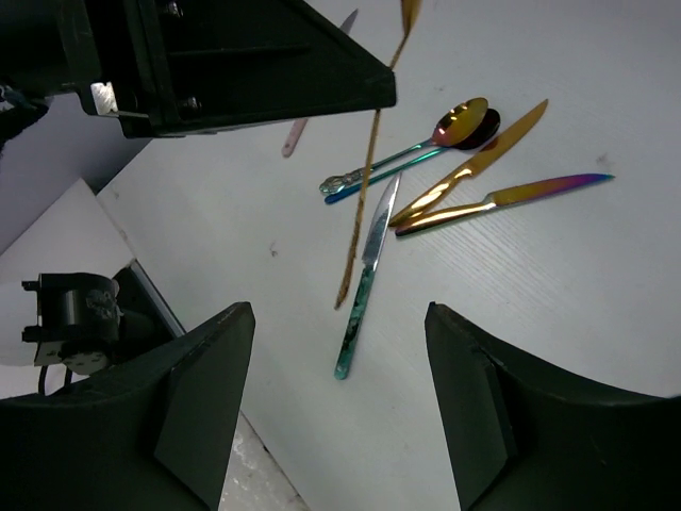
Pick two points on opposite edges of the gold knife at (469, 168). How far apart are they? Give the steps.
Physical size: about 20.0 cm
Edges: (395, 226), (544, 111)
Size in the image = sqrt((544 - 395)^2 + (226 - 111)^2) = 188 px
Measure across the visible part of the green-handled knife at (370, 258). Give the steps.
Physical size: about 21.8 cm
Edges: (338, 378), (391, 181)
Size in the image = sqrt((391 - 338)^2 + (378 - 181)^2) = 204 px
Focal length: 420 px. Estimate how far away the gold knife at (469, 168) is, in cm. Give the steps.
Depth = focal length * physical size / size in the image = 420 * 20.0 / 188 = 44.7 cm
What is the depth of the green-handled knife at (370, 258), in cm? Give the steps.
Depth = focal length * physical size / size in the image = 420 * 21.8 / 204 = 44.9 cm
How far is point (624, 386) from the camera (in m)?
0.34
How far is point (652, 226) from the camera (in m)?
0.38
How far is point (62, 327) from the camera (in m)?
0.36
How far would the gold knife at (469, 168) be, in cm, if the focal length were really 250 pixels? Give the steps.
Depth = focal length * physical size / size in the image = 250 * 20.0 / 188 = 26.6 cm
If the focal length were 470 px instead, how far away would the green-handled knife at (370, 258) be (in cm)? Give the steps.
Depth = focal length * physical size / size in the image = 470 * 21.8 / 204 = 50.2 cm
